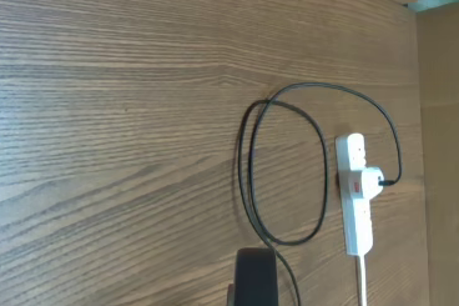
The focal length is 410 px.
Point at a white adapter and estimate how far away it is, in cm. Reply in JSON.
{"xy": [359, 176], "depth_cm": 64.8}
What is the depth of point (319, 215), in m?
0.64
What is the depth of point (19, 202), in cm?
31.7
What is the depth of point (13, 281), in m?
0.32
